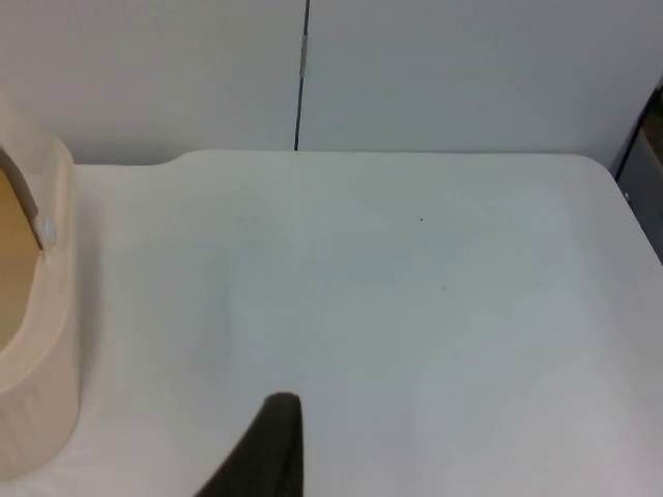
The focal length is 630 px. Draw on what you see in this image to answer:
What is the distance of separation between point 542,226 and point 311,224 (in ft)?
0.84

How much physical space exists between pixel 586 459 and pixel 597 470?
0.036 feet

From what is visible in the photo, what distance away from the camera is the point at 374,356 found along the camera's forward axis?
0.56 m

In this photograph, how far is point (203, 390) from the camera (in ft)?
1.71

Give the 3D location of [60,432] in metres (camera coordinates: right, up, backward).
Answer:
(-0.196, -0.121, -0.463)

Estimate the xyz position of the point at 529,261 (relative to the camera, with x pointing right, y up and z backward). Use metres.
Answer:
(0.208, 0.005, -0.660)

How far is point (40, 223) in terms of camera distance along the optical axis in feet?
1.32

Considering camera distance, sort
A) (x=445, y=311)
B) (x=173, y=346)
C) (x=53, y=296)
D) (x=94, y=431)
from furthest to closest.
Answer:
(x=445, y=311), (x=173, y=346), (x=94, y=431), (x=53, y=296)

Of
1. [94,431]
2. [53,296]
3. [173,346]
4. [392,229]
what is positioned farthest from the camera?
[392,229]

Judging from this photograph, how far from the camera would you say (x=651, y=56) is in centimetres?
69.2

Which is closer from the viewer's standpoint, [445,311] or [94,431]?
[94,431]

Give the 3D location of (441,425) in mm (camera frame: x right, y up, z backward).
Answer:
(92, -131, -523)

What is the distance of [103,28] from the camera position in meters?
0.59

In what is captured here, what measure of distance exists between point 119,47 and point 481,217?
410 mm

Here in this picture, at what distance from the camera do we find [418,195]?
2.334 ft

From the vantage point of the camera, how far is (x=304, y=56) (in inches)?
25.30

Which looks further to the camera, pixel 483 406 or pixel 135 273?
pixel 135 273

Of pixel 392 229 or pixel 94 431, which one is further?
pixel 392 229

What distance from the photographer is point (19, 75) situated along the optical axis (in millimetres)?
624

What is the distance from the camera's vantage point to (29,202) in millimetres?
383

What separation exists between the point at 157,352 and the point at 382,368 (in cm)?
19.4

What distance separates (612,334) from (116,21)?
551 mm

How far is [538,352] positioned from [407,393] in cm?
13.5
